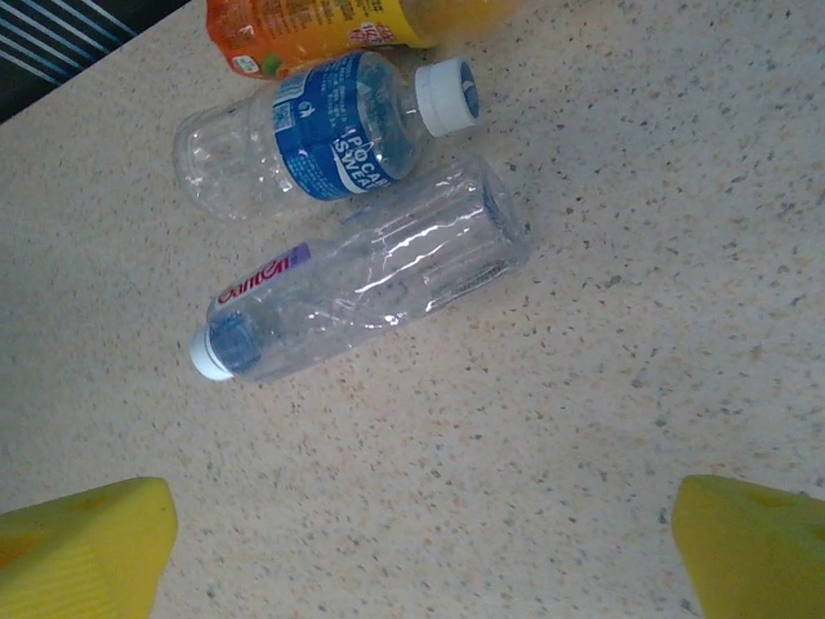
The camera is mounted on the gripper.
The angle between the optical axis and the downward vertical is 29 degrees.
